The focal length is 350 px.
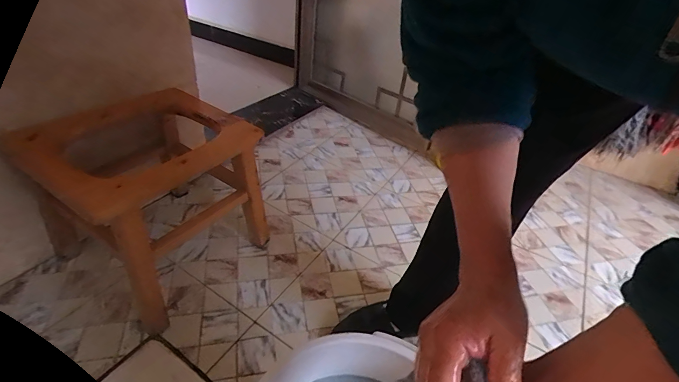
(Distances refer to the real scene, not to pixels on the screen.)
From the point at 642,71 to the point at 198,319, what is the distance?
0.771 m

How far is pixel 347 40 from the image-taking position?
1406mm

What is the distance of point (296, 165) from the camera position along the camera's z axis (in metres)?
1.196

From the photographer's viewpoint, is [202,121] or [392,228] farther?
[392,228]

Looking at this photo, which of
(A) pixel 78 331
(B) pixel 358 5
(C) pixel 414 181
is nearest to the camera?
(A) pixel 78 331

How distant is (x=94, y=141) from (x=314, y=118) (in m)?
0.874

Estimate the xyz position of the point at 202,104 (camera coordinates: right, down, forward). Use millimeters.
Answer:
(-312, -198, 791)

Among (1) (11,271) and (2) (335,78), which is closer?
(1) (11,271)

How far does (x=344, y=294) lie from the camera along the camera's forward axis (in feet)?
2.672

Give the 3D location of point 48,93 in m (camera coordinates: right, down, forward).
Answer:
(-0.644, -0.215, 0.767)

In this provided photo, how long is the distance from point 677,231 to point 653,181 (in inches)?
7.39

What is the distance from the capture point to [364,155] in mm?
1301

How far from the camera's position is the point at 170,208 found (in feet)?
3.112

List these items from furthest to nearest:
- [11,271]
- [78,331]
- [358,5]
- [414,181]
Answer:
[358,5] → [414,181] → [11,271] → [78,331]

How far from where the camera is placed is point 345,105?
155.8 centimetres

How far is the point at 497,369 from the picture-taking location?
0.250 meters

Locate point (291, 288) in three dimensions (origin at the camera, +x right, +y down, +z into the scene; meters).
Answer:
(-0.111, 0.223, 0.805)

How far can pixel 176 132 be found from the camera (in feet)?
3.087

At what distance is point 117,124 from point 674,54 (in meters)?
0.837

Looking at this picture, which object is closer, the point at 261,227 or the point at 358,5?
the point at 261,227

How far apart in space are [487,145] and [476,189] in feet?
0.134

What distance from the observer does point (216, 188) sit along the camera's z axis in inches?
40.64

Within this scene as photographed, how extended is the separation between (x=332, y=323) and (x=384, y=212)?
408mm
